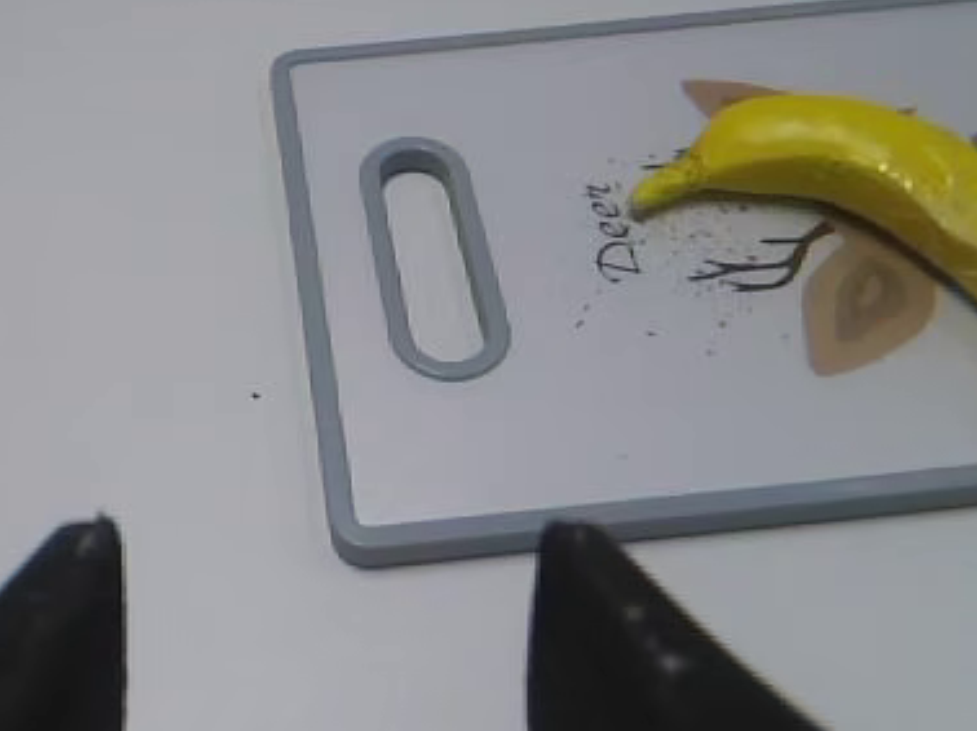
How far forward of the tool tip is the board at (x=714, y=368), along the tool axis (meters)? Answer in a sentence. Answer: Along where the gripper points, the separation between its tips and the board at (x=714, y=368) is 0.271 meters.
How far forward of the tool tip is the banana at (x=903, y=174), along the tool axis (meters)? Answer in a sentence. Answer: Along where the gripper points, the separation between its tips and the banana at (x=903, y=174) is 0.307 meters.
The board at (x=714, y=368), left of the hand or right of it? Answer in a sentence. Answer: From the hand's current position, the board at (x=714, y=368) is to the right.
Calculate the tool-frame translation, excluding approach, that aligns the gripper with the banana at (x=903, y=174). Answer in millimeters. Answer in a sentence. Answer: To line the gripper up with the banana at (x=903, y=174) in its own frame, it should move 194 millimeters right and 42 millimeters down.
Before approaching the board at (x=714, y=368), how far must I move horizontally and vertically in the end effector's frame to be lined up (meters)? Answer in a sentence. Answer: To center the board at (x=714, y=368) on the tool axis, the gripper moves 0.128 meters right and 0.096 meters down.
